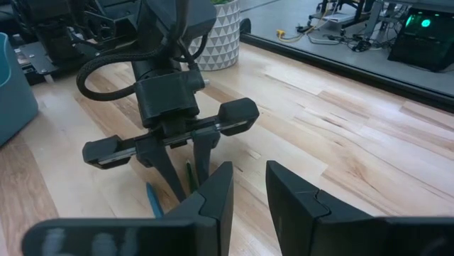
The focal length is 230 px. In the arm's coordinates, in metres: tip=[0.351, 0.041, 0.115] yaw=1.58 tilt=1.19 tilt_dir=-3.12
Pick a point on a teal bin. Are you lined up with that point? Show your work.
Teal bin: pixel (18, 100)
Going straight down, the gripper lands: below the image
Gap right in the image: about -0.326 m
Gap up in the image: about 0.209 m
Image right, in the arm's axes = (cos(yaw), sin(yaw)) = (cos(1.58), sin(1.58)) = (-0.009, 1.000)
Image up, in the arm's axes = (-sin(yaw), cos(yaw)) = (-1.000, -0.009)
Move = gap right * image right + gap up * image up = -0.326 * (-0.009, 1.000) + 0.209 * (-1.000, -0.009) = (-0.206, -0.328) m
Target = tip + move = (0.351, 0.041) + (-0.206, -0.328) = (0.145, -0.287) m
Length of the move = sqrt((-0.206)^2 + (-0.328)^2) = 0.387 m
Lined up (within 0.02 m)? 0.387 >= 0.02, so no
